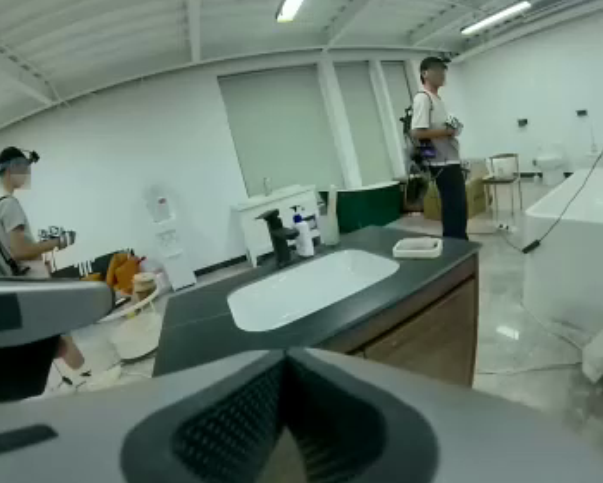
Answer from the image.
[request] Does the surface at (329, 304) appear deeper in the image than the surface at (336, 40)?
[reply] No.
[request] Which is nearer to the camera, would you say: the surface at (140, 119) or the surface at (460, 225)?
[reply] the surface at (460, 225)
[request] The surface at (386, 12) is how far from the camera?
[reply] 260 centimetres, roughly.
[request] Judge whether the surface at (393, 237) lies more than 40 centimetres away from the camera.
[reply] Yes.
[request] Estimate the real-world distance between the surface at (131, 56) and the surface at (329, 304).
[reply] Approximately 337 centimetres.
